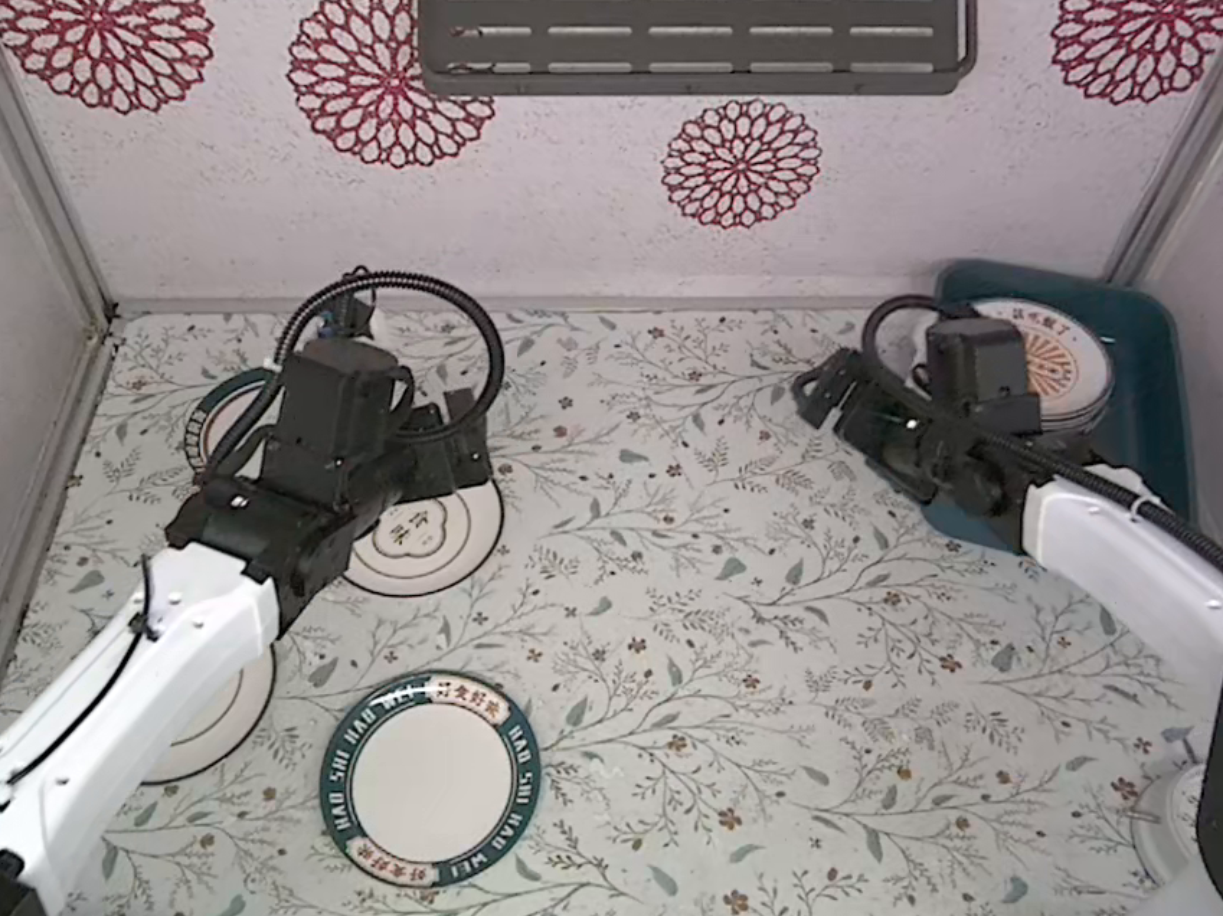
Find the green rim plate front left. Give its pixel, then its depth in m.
(428, 748), 0.907 m
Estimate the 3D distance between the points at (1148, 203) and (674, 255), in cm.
51.8
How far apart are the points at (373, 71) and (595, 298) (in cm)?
38.1
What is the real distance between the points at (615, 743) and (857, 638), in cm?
24.5
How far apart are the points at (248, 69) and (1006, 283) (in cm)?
85.2
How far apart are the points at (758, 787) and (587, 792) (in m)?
0.142
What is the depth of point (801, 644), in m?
0.973
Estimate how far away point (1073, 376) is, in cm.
113.8
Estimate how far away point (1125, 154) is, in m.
1.143
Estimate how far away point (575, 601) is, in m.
1.005
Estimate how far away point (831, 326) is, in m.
1.237
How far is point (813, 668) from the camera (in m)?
0.956
